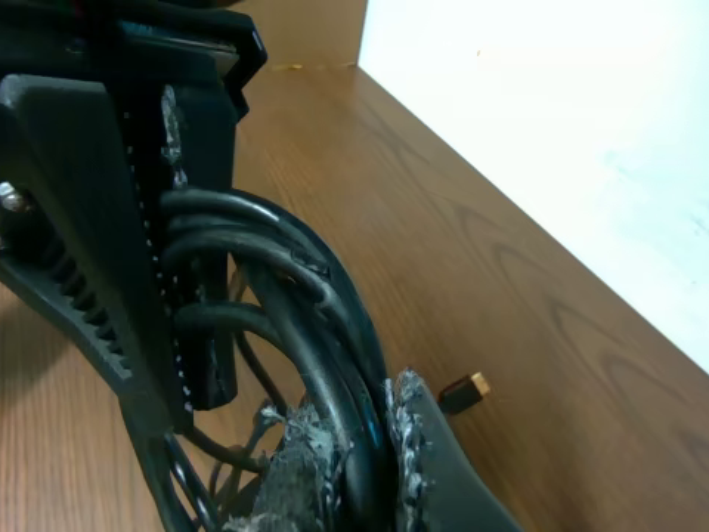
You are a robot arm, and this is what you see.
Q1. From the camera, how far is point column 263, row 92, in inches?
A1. Roughly 36.0in.

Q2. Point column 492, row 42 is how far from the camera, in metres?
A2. It's roughly 0.733m from the lens.

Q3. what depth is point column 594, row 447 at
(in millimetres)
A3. Estimated at 481mm.

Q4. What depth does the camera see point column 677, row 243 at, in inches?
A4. 22.4in or so.

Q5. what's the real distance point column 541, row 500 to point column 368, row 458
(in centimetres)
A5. Roughly 44.1cm in a straight line.

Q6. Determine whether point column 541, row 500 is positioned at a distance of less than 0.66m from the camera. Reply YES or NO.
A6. YES.

